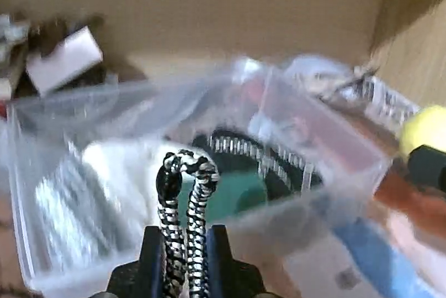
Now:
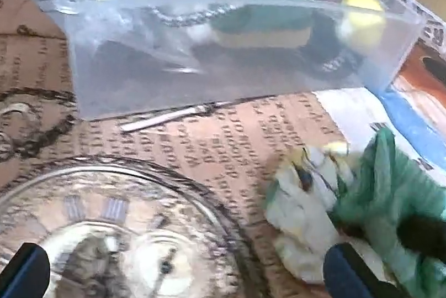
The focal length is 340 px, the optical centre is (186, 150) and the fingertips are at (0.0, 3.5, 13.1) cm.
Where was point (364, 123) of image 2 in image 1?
[328, 275]
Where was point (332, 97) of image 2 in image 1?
[297, 258]
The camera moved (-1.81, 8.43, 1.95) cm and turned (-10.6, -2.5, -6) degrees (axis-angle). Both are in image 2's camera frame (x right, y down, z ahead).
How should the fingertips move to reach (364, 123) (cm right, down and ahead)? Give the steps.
In image 1: (328, 275)
Lens distortion: too large to triangulate
Depth ≈ 21.9 cm
Right of the camera ≈ 12.7 cm
Down from the camera ≈ -2.0 cm
From the fingertips = (right, down, depth) − fingertips = (12.7, -2.0, 21.9) − (0.0, 3.5, 13.1) = (12.7, -5.5, 8.8) cm
If I closed now, would that point be between the fingertips? no
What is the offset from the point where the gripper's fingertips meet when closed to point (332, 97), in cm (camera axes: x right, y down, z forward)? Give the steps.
In image 1: (297, 258)
Lens distortion: too large to triangulate
Depth ≈ 22.9 cm
Right of the camera ≈ 10.6 cm
Down from the camera ≈ -3.9 cm
From the fingertips = (right, down, depth) − fingertips = (10.6, -3.9, 22.9) − (0.0, 3.5, 13.1) = (10.6, -7.4, 9.8) cm
If I closed now, would that point be between the fingertips? no
